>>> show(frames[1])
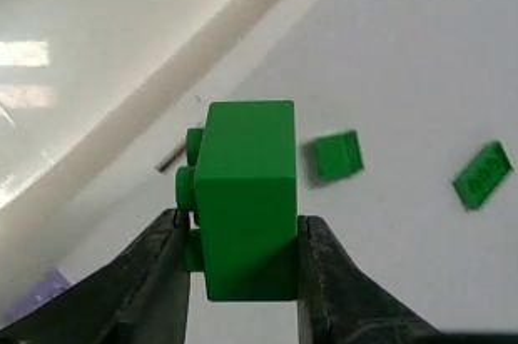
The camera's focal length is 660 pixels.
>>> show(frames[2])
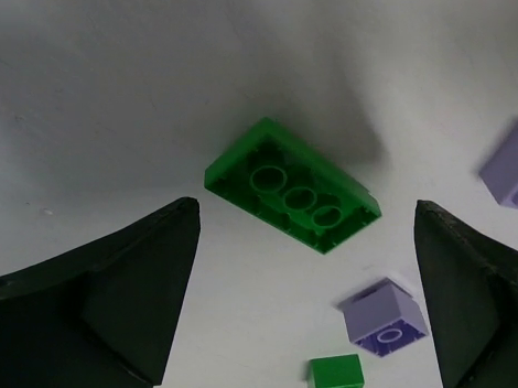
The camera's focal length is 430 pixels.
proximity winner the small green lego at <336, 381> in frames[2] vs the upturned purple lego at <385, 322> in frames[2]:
The upturned purple lego.
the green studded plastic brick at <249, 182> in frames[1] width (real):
24 millimetres.
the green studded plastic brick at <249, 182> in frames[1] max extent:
45 millimetres.
